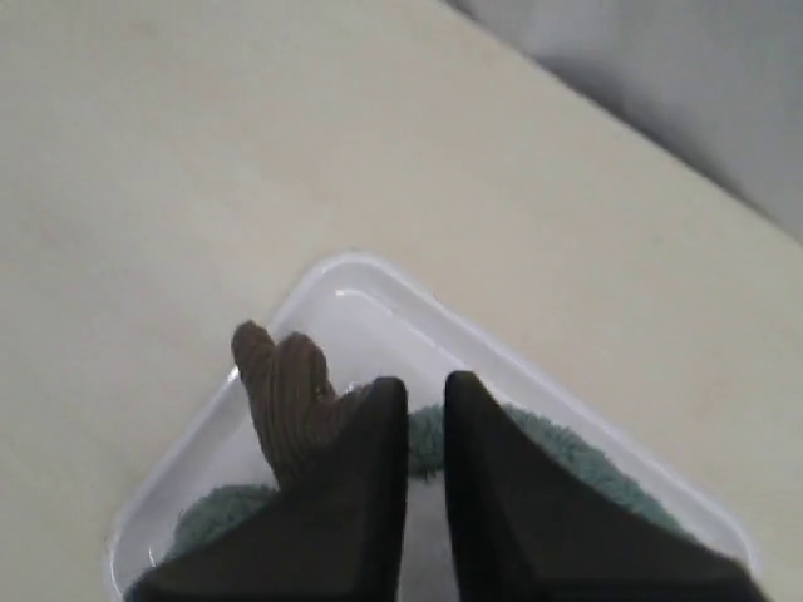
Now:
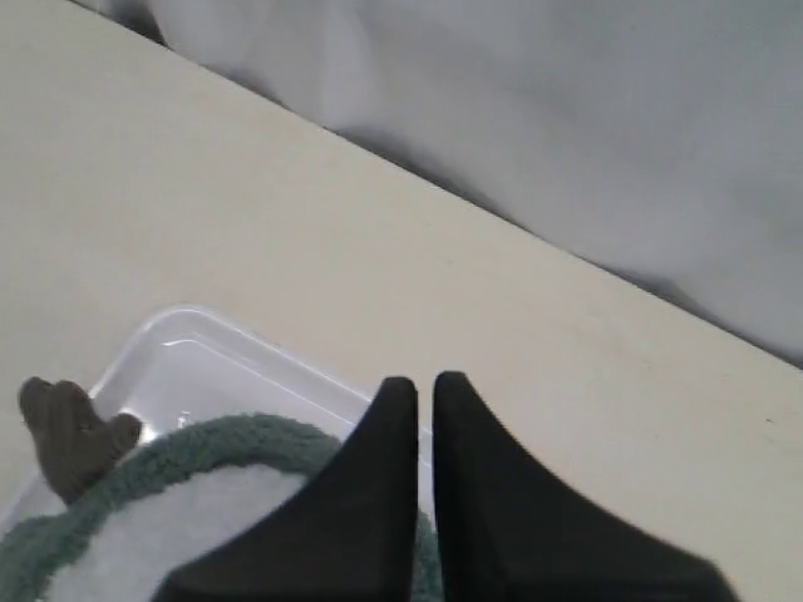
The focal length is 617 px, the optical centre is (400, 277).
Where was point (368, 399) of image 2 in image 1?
[556, 385]
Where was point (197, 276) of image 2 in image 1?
[370, 222]
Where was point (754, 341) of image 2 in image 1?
out of view
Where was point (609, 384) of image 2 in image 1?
out of view
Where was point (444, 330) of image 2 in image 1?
[648, 315]
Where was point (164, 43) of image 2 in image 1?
out of view
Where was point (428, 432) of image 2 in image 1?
[624, 432]
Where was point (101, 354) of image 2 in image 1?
[265, 297]
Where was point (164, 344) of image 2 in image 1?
[333, 293]
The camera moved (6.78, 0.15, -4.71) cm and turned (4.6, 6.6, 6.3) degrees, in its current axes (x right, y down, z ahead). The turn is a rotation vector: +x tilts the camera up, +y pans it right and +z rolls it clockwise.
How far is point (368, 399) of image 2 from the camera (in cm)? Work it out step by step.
Match in image 1: (556, 385)
Lens distortion: small
With the camera's turn undone = (556, 385) rotated by (-4.6, -6.6, -6.3) degrees = (498, 420)
Disparity in x = 498 - 368 = 130 px
Pixels from centre = 498 - 400 = 98 px
Depth = (focal length * move right - pixels from centre * move ahead) / disparity = (617 * 6.78 - 98 * (-4.71)) / 130 = (4183.26 - (-461.58)) / 130 = 4644.84 / 130 = 35.7 cm
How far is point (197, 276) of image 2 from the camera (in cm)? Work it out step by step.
Match in image 1: (370, 222)
Lens distortion: small
With the camera's turn undone = (370, 222) rotated by (-4.6, -6.6, -6.3) degrees = (295, 279)
Disparity in x = 295 - 197 = 98 px
Pixels from centre = 295 - 400 = -105 px
Depth = (focal length * move right - pixels from centre * move ahead) / disparity = (617 * 6.78 - (-105) * (-4.71)) / 98 = (4183.26 - 494.55) / 98 = 3688.71 / 98 = 37.6 cm
